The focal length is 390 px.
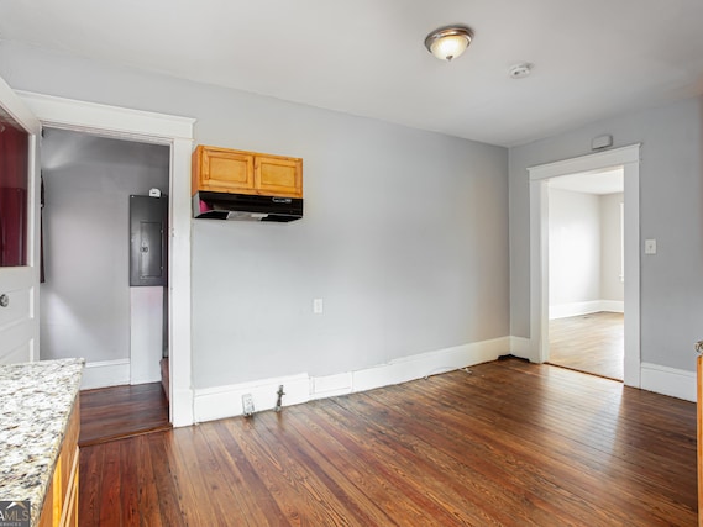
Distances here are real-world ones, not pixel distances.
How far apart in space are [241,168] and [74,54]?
1.25 metres

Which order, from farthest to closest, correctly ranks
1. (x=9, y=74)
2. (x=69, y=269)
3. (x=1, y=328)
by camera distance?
(x=69, y=269), (x=9, y=74), (x=1, y=328)

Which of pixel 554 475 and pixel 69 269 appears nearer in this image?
pixel 554 475

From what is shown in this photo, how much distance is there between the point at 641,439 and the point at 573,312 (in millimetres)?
6200

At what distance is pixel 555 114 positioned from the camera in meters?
3.74

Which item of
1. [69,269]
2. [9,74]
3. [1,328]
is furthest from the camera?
[69,269]

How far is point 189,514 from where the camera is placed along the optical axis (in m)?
1.92

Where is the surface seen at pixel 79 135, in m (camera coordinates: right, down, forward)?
(-2.61, -1.23, 3.75)

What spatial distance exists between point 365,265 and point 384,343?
0.80m

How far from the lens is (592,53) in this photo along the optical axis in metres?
2.62

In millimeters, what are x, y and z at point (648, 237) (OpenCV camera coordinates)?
(2747, -240, 3676)

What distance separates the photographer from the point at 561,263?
26.7 feet

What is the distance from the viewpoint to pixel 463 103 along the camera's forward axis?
11.4 ft

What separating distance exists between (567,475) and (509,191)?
11.4 ft

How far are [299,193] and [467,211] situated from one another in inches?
90.5

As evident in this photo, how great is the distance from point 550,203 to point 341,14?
23.3 ft

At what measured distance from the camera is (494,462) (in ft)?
7.81

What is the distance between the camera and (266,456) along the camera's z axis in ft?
8.09

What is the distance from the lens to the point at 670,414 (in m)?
3.09

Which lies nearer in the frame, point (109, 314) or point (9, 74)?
point (9, 74)

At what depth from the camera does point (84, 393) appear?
3646 millimetres

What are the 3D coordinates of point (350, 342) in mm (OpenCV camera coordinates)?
(-13, 738, 3670)
